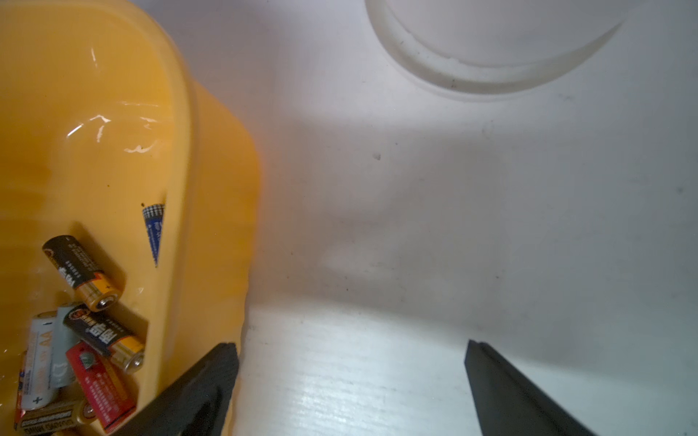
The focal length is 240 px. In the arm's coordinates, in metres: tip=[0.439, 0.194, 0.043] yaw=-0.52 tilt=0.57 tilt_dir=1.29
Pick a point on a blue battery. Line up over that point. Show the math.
Blue battery: at (153, 212)
Spot straight below the gripper: (358, 328)
Error right in the image ≈ -0.111 m
Error up in the image ≈ 0.055 m
Image right, in the arm's axes = (cos(yaw), sin(yaw)) = (cos(-0.52), sin(-0.52)) = (0.868, -0.497)
Image up, in the arm's axes = (-sin(yaw), cos(yaw)) = (0.497, 0.868)
Move = error right × image right + error up × image up = -0.111 × (0.868, -0.497) + 0.055 × (0.497, 0.868) = (-0.069, 0.103) m
Target = tip + move = (0.439, 0.194) + (-0.069, 0.103) = (0.370, 0.297) m
Distance to move = √((-0.069)² + 0.103²) = 0.124 m
Lined up already (within 0.02 m)? 0.124 ≥ 0.02, so no
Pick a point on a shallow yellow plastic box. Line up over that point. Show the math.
Shallow yellow plastic box: at (117, 137)
Spot straight below the gripper: (358, 328)
Error right in the image ≈ -0.146 m
Error up in the image ≈ 0.098 m
Image right, in the arm's axes = (cos(yaw), sin(yaw)) = (cos(-0.52), sin(-0.52)) = (0.868, -0.497)
Image up, in the arm's axes = (-sin(yaw), cos(yaw)) = (0.497, 0.868)
Move = error right × image right + error up × image up = -0.146 × (0.868, -0.497) + 0.098 × (0.497, 0.868) = (-0.078, 0.158) m
Target = tip + move = (0.439, 0.194) + (-0.078, 0.158) = (0.361, 0.352) m
Distance to move = √((-0.078)² + 0.158²) = 0.176 m
Lined up already (within 0.02 m)? 0.176 ≥ 0.02, so no
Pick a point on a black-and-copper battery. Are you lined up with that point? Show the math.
Black-and-copper battery: at (76, 265)
Spot straight below the gripper: (358, 328)
Error right in the image ≈ -0.157 m
Error up in the image ≈ 0.027 m
Image right, in the arm's axes = (cos(yaw), sin(yaw)) = (cos(-0.52), sin(-0.52)) = (0.868, -0.497)
Image up, in the arm's axes = (-sin(yaw), cos(yaw)) = (0.497, 0.868)
Move = error right × image right + error up × image up = -0.157 × (0.868, -0.497) + 0.027 × (0.497, 0.868) = (-0.123, 0.101) m
Target = tip + move = (0.439, 0.194) + (-0.123, 0.101) = (0.316, 0.295) m
Distance to move = √((-0.123)² + 0.101²) = 0.159 m
Lined up (within 0.02 m)? 0.159 ≥ 0.02, so no
